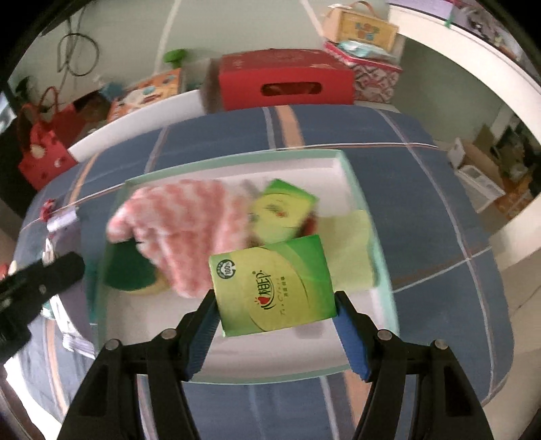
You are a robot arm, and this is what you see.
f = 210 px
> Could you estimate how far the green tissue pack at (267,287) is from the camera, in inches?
4.2
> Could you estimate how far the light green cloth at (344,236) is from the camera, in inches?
7.8
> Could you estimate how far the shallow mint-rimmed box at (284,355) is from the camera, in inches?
6.6
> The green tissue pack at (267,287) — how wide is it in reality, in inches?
2.4
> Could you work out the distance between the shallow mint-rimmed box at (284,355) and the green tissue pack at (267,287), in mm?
102
